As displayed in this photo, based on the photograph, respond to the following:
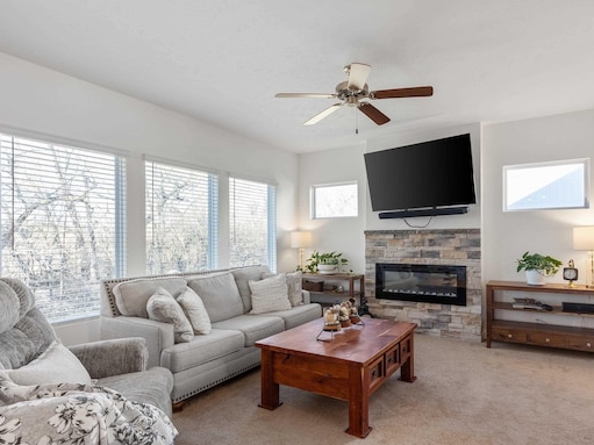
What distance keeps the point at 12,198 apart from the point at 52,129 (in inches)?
25.2

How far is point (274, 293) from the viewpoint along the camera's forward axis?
406 centimetres

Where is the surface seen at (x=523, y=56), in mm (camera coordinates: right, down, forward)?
(1747, -1278, 2692)

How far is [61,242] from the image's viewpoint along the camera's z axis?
3.24 metres

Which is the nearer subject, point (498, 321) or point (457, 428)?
point (457, 428)

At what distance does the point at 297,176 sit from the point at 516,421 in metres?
4.54

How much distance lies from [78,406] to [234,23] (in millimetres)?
2225

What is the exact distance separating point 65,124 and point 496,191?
460 centimetres

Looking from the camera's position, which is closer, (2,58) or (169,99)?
(2,58)

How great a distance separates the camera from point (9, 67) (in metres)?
2.96

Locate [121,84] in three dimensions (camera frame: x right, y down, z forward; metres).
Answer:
(-1.56, -1.24, 3.42)

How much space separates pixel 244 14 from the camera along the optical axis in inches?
90.2

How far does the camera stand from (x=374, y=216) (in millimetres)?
5111

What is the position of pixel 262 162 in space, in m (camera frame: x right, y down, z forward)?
(-0.49, -0.88, 5.38)

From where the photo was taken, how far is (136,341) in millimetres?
2222

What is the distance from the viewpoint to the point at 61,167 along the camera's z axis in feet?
10.8

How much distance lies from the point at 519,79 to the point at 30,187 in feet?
13.8

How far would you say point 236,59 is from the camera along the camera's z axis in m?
2.87

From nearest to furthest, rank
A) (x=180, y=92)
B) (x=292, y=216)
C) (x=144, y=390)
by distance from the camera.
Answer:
(x=144, y=390)
(x=180, y=92)
(x=292, y=216)

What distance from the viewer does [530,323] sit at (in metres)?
4.00

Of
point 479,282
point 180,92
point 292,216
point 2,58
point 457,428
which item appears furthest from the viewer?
point 292,216

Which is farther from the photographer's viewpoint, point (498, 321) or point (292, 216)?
point (292, 216)

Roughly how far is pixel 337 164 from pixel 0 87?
3.98m
